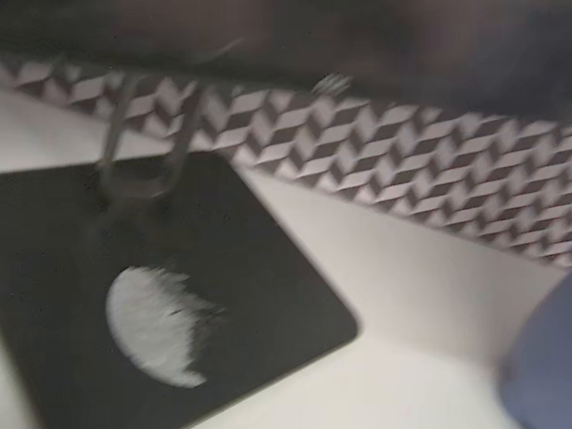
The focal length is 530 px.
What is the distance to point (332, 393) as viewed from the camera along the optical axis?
0.36m

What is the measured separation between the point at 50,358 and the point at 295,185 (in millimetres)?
324

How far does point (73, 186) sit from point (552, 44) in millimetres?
291

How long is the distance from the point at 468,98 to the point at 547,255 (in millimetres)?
452

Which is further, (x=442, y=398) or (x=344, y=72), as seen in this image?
(x=442, y=398)

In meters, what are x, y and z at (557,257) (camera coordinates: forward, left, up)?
(0.682, -0.297, -0.045)

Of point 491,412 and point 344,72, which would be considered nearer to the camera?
point 344,72

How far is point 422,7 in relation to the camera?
9.10 inches

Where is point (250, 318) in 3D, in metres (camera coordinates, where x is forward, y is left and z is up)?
(0.359, 0.026, -0.066)

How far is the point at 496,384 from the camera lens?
464 mm

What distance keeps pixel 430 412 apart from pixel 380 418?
1.90 inches

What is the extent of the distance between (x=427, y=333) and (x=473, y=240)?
0.672 feet

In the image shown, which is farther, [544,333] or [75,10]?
[544,333]

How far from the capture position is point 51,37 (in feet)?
0.49

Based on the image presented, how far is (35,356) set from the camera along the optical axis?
10.30 inches

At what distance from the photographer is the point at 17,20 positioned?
14.2 cm

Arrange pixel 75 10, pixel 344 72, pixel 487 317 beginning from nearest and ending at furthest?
pixel 75 10 < pixel 344 72 < pixel 487 317

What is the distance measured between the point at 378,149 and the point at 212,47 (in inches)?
14.71

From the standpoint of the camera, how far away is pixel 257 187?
0.51 metres

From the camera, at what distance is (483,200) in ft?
1.99

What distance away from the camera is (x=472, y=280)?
569mm

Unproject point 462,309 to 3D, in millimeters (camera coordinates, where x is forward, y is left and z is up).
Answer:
(519, -151, -80)

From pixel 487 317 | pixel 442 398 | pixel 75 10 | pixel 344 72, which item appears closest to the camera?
pixel 75 10
